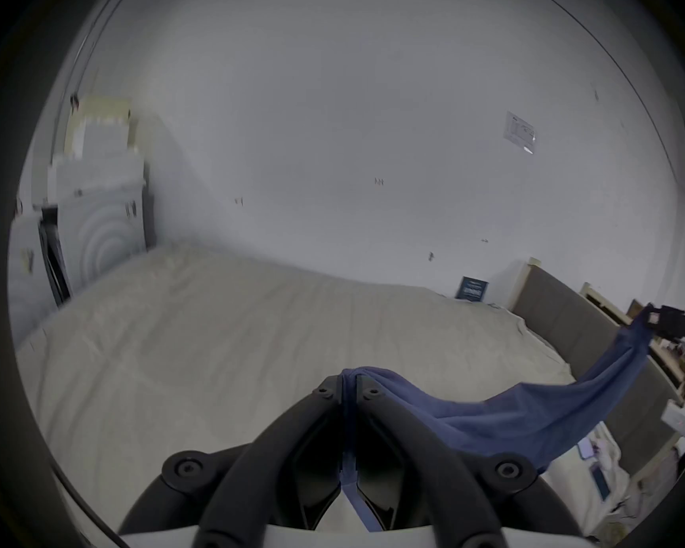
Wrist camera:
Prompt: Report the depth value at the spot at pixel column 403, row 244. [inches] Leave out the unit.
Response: 40.6

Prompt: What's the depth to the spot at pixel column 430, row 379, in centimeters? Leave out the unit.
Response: 53.4

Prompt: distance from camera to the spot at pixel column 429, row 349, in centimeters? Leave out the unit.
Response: 65.2

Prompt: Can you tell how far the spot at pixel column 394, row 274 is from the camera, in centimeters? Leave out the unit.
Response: 109.0

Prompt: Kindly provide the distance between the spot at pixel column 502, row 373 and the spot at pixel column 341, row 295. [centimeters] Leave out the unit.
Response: 66.2

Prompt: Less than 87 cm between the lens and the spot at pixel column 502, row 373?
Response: Yes

